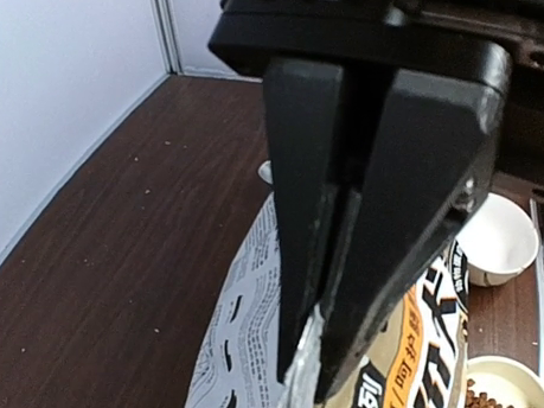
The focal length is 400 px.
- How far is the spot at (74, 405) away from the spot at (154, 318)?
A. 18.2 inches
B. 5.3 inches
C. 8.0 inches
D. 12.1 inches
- B. 5.3 inches
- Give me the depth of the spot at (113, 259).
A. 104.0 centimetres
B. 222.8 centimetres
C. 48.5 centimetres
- C. 48.5 centimetres
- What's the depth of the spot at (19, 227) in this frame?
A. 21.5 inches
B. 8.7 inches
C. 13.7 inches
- A. 21.5 inches
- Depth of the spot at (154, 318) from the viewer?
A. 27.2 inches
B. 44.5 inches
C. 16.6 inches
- C. 16.6 inches
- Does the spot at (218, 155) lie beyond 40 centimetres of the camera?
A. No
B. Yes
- B. Yes
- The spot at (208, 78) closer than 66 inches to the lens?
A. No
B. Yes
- B. Yes
